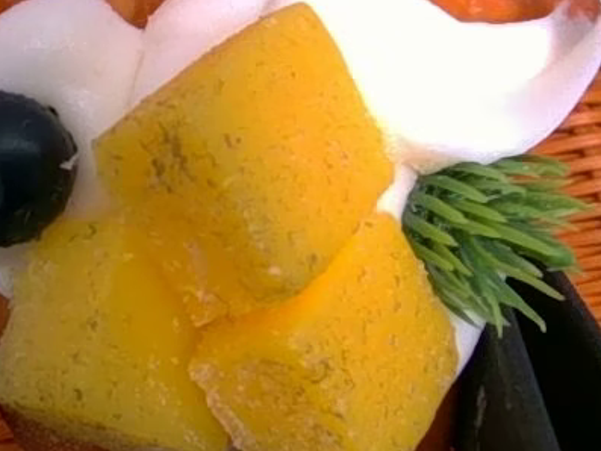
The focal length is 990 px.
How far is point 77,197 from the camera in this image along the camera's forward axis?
0.303ft

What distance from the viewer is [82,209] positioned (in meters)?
0.092

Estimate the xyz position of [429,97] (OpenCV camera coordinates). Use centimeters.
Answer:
(1.1, -1.2, 9.6)

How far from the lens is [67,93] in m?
0.093

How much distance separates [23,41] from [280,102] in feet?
0.092

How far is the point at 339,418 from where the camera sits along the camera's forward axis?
0.088 meters

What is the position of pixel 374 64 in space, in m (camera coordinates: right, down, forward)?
(0.006, -0.015, 0.094)

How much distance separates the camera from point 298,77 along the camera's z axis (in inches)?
3.43

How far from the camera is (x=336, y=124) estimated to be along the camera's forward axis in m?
0.090

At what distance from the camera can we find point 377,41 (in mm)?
94

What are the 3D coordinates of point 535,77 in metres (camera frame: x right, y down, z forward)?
(0.022, -0.014, 0.101)

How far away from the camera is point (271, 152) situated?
84 mm

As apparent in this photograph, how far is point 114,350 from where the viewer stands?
0.295ft
